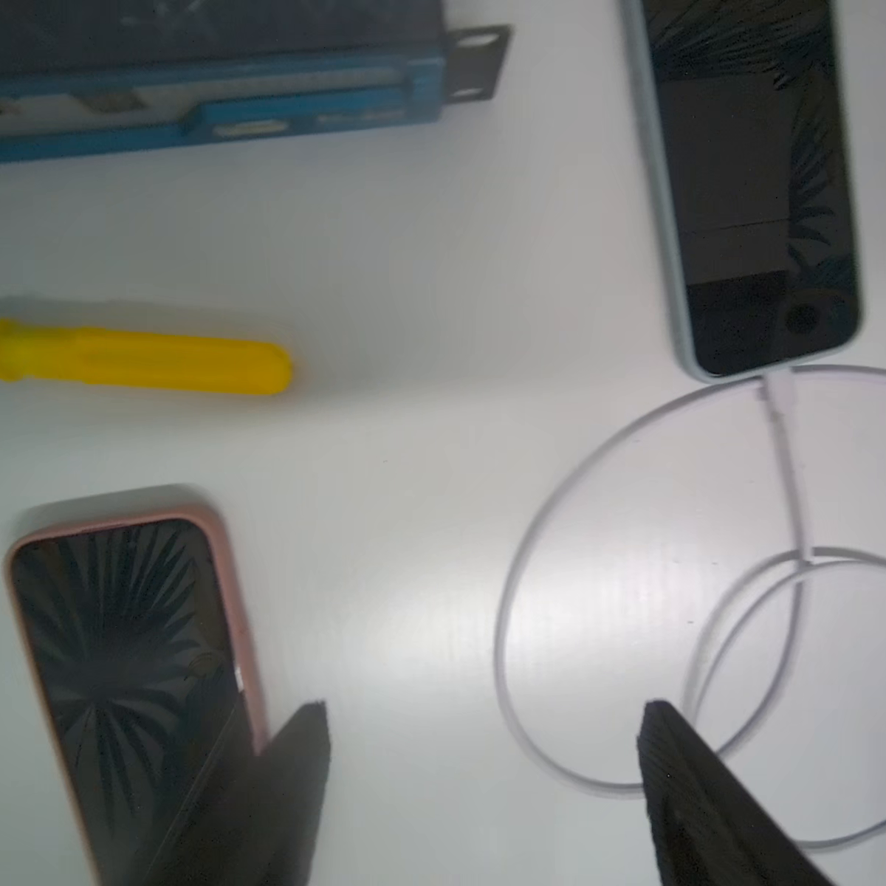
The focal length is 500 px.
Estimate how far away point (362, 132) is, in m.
0.18
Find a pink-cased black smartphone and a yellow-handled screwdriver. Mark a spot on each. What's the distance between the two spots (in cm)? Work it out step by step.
Pink-cased black smartphone: pixel (126, 601), depth ~ 18.1 cm
Yellow-handled screwdriver: pixel (8, 348), depth ~ 15.9 cm
Difference in the image plane ~ 8.6 cm
Depth difference = 18.1 - 15.9 = 2.2 cm
Straight-line distance = sqrt(difference in the image plane**2 + depth difference**2) = sqrt(8.6**2 + 2.2**2) = 8.9 cm
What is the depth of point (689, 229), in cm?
18.4
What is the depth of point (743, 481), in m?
0.21
